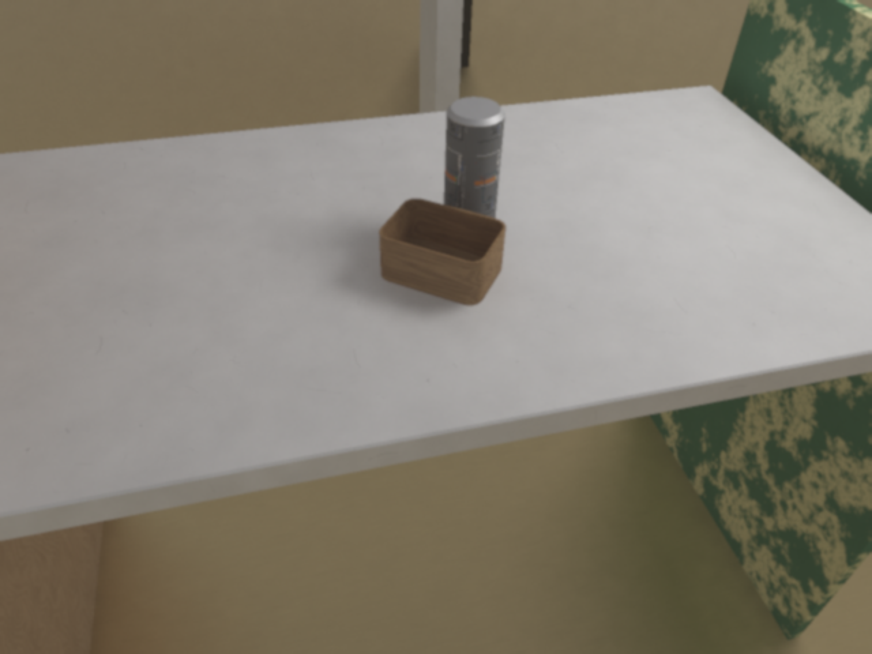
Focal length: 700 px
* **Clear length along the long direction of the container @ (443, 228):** 99 mm
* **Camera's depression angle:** 43°
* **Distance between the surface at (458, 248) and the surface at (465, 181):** 70 mm
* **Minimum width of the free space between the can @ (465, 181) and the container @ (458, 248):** 8 mm
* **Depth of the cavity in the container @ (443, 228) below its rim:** 46 mm
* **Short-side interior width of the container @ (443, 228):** 69 mm
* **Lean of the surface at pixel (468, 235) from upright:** 0°
